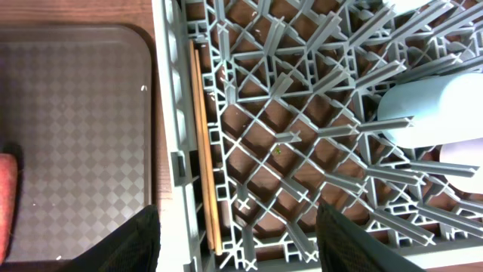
- Compute the left/right, up/down and forward/back components of the move to the dishwasher rack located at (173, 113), in the hand frame. (Unit: m)
- Left 0.057 meters, then up 0.000 meters, then forward 0.127 meters
- For alignment with the chopsticks, what lateral step should the arm take? (Unit: m)
- Left 0.041 meters
- Check whether the light-blue bowl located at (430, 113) lies right of the TCP. (yes/no)
- Yes
- camera to the light-blue bowl distance pls
(Unit: m)
- 0.219 meters
- how much further forward from fingertips to the chopsticks
(Unit: m)
- 0.176 meters
